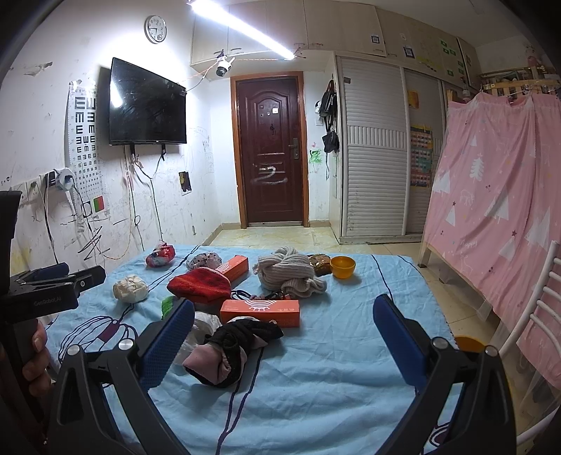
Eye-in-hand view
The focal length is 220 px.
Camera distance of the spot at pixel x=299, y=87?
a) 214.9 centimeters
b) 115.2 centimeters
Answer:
a) 214.9 centimeters
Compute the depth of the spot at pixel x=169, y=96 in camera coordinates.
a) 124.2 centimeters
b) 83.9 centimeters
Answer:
a) 124.2 centimeters
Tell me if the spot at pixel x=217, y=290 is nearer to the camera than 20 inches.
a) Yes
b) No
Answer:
a) Yes
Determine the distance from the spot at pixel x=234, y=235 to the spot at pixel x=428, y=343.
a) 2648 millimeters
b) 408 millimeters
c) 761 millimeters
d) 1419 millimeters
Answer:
a) 2648 millimeters
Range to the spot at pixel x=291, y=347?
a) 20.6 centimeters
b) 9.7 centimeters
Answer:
a) 20.6 centimeters
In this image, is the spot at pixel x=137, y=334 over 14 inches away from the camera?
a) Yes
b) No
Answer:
b) No
